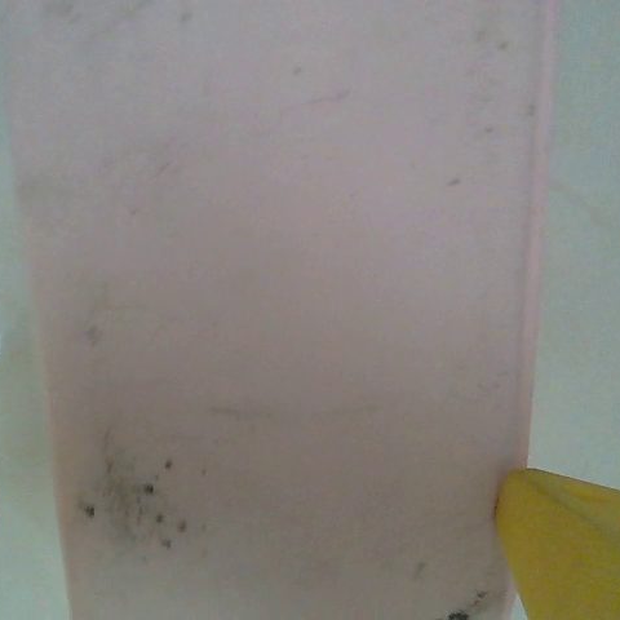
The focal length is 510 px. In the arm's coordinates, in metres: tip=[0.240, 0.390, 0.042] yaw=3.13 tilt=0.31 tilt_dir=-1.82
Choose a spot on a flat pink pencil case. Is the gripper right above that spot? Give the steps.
Flat pink pencil case: pixel (278, 297)
Spot straight below the gripper: (243, 491)
Offset right in the picture ≈ 0.006 m
Offset up in the picture ≈ 0.036 m
Picture right, in the arm's axes = (cos(yaw), sin(yaw)) = (cos(3.13), sin(3.13)) = (-1.000, 0.012)
Picture up, in the arm's axes = (-sin(yaw), cos(yaw)) = (-0.012, -1.000)
Move = offset right × picture right + offset up × picture up = 0.006 × (-1.000, 0.012) + 0.036 × (-0.012, -1.000) = (-0.006, -0.036) m
New position = tip + move = (0.240, 0.390) + (-0.006, -0.036) = (0.234, 0.354) m
Distance to move = √((-0.006)² + (-0.036)²) = 0.036 m
Lined up (within 0.02 m)? 0.036 ≥ 0.02, so no
